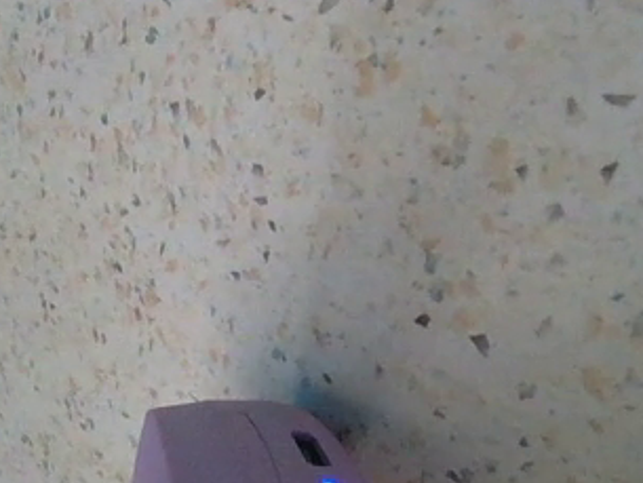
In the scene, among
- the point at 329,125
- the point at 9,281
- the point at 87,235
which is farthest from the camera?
the point at 9,281

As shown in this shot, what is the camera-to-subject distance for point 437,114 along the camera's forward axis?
9.4 cm

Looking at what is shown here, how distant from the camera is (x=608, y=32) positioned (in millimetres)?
79

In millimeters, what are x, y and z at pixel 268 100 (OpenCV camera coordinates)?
(-7, -19, 114)

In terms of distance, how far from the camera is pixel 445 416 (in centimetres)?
10.1

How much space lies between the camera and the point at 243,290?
0.412 ft

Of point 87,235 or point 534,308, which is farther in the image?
point 87,235

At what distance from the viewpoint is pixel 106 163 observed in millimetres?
148

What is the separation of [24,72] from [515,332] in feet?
0.39

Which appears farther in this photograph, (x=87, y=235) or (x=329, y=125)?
(x=87, y=235)

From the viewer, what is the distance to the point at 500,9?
3.40 inches

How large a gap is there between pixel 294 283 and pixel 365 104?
2.9cm

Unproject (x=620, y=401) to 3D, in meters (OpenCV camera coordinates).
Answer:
(0.030, 0.016, 0.083)

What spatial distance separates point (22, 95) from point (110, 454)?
0.250 ft

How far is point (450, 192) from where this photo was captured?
0.310 ft

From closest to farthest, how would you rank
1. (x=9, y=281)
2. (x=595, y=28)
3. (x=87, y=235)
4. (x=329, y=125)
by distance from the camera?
(x=595, y=28)
(x=329, y=125)
(x=87, y=235)
(x=9, y=281)

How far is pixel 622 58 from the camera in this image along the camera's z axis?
0.08 metres

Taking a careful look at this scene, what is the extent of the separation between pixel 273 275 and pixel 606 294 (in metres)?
0.05

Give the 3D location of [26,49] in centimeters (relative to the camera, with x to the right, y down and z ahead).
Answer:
(-5.8, -3.7, 16.3)

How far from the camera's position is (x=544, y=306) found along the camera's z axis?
8.8 centimetres

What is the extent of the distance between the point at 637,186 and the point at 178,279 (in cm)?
8.1

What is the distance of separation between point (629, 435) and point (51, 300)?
13.0 centimetres

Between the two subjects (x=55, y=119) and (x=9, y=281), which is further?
(x=9, y=281)
